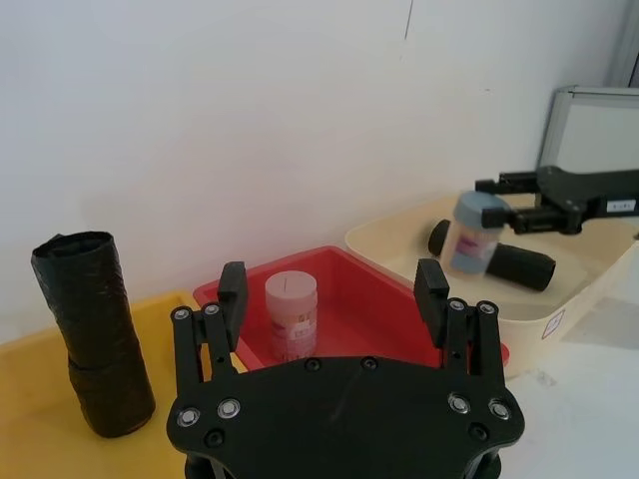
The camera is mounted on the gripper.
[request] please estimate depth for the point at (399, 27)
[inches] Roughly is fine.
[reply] Looks like 19 inches.
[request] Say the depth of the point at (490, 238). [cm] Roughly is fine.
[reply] The depth is 36 centimetres.
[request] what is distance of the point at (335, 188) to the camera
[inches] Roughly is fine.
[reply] Depth: 21 inches.
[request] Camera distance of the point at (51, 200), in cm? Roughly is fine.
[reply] 34 centimetres, roughly.
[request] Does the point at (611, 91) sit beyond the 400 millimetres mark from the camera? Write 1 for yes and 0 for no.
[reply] 1
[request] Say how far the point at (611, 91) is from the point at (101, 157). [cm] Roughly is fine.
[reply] Around 85 centimetres.
